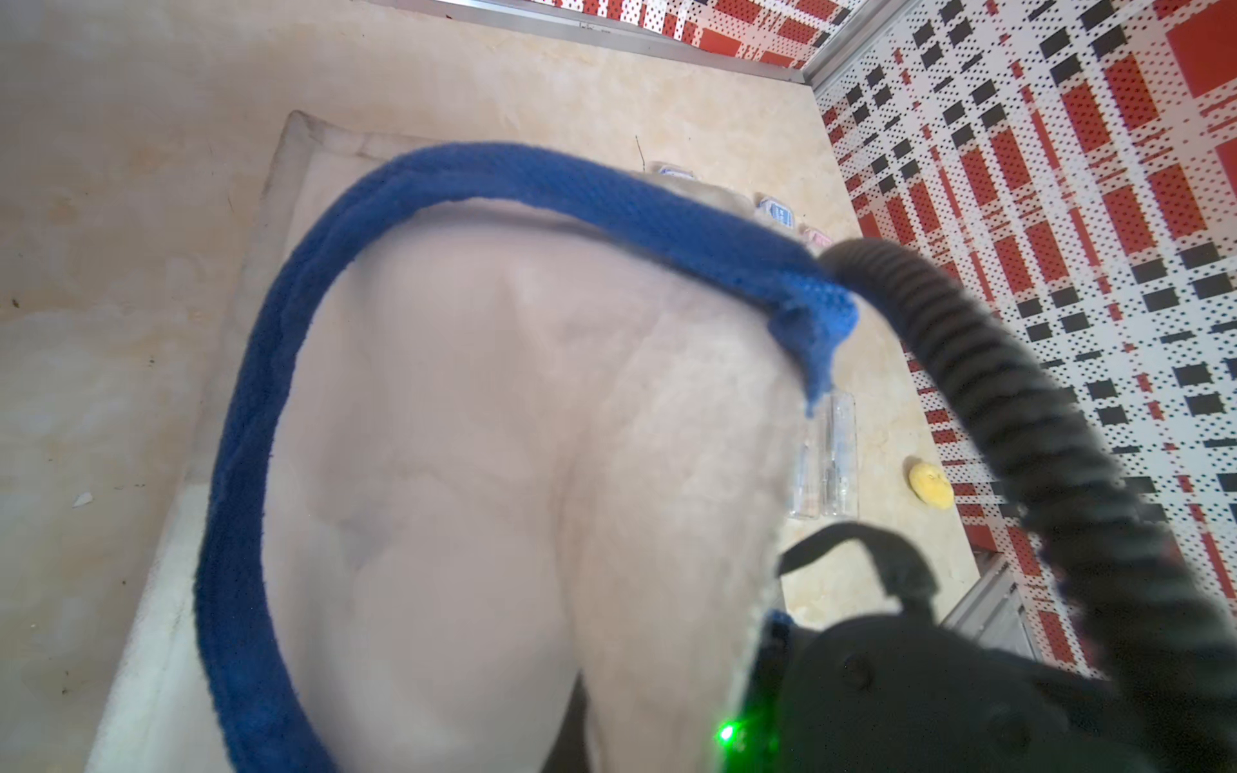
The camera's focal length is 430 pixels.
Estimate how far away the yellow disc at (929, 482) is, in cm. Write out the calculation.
Actual span ≈ 6.5 cm
Opposite edges: (913, 466), (951, 504)
Span in pixels = sqrt((951 - 913)^2 + (504 - 466)^2) = 54 px
Depth = focal length * actual span / span in pixels = 430 * 6.5 / 54 = 51.8 cm
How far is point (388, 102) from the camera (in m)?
0.349
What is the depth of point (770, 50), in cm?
63.1
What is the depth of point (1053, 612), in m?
0.607
